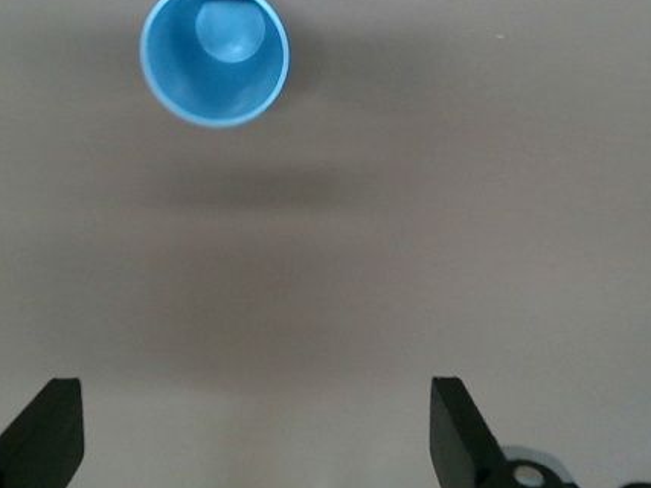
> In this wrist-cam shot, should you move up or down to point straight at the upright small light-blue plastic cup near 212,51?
up
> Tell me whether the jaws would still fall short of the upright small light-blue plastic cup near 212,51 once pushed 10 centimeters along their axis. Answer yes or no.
yes
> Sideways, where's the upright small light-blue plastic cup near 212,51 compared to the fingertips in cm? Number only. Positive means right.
-4.8
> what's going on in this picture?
a blue cup sits on a plain greyish surface, seen from above, with two dark gripper fingers at the bottom edge.
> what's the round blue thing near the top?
it's a blue cup, seen from above.
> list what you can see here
a blue cup, two black gripper fingers, a plain surface
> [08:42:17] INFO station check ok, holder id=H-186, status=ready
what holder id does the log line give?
the holder id is H-186.
